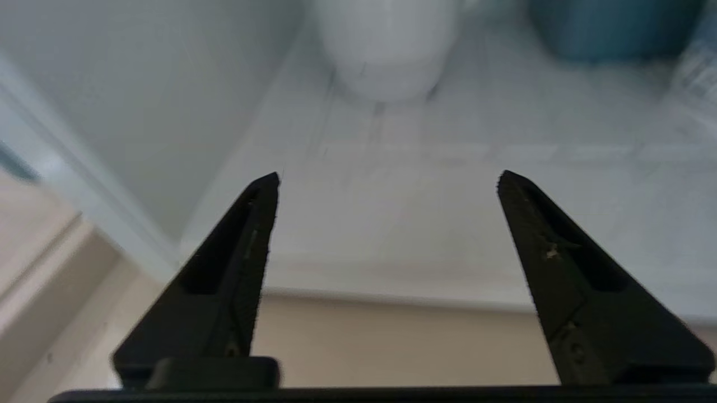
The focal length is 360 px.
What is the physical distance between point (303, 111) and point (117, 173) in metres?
0.121

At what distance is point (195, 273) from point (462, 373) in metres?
0.136

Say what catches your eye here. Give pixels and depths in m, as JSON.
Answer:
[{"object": "cup", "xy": [387, 51], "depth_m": 0.179}]

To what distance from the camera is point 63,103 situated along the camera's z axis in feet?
0.376

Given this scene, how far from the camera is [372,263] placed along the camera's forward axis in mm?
154

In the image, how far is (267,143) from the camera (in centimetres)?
21.6

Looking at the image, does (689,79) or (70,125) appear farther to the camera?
(689,79)

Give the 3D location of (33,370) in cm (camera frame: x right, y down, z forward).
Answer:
(-16.9, 8.9, 18.7)

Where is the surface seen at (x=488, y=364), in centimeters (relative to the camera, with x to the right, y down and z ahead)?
(6.0, 7.6, 16.6)

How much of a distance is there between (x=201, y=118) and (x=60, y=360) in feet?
0.510

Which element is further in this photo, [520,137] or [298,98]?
[298,98]

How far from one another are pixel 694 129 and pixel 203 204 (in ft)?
0.763

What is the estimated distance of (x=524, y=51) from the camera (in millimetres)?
230

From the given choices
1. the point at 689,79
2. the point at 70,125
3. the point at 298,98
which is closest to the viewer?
the point at 70,125

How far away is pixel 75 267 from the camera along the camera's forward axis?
8.13 inches

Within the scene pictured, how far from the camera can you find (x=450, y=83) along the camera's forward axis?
22.4 centimetres

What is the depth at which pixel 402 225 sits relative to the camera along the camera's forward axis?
164 millimetres

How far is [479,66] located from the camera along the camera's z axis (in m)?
0.231
